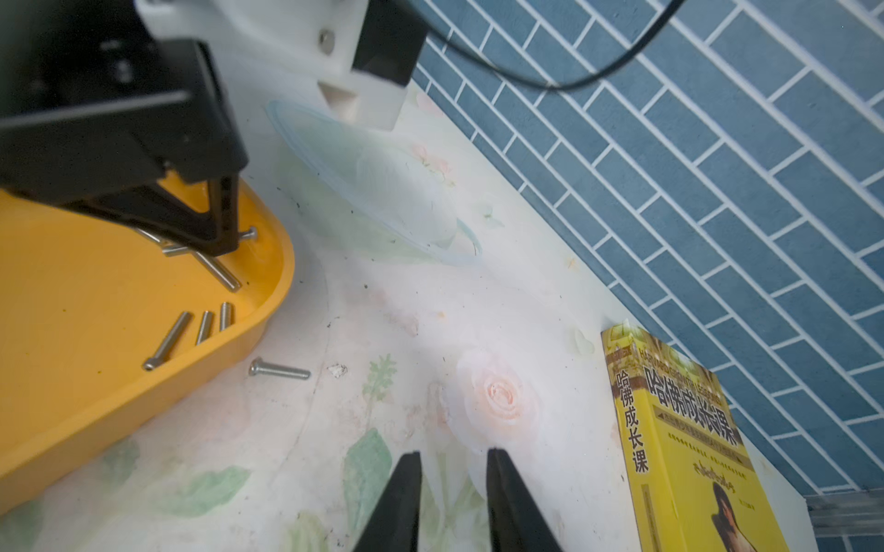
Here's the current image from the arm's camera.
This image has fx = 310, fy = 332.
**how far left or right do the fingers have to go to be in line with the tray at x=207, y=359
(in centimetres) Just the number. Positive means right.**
-11

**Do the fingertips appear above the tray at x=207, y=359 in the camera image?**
no

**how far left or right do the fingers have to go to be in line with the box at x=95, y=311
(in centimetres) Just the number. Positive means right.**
-20

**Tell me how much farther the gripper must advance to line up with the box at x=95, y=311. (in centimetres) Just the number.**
8

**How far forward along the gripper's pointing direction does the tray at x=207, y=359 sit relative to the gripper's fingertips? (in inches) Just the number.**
2

